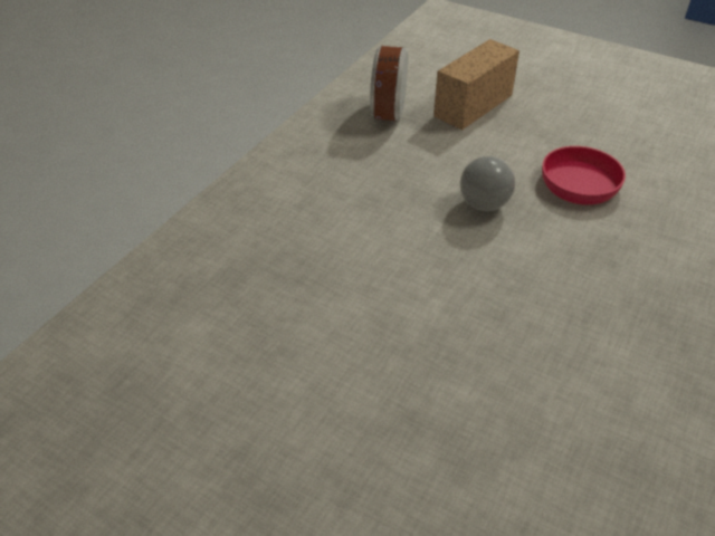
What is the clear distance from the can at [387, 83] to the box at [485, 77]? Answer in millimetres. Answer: 37
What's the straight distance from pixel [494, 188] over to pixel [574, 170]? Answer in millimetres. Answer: 140
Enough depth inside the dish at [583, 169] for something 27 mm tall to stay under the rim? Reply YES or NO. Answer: NO
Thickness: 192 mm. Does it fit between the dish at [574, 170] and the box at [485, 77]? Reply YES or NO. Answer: NO
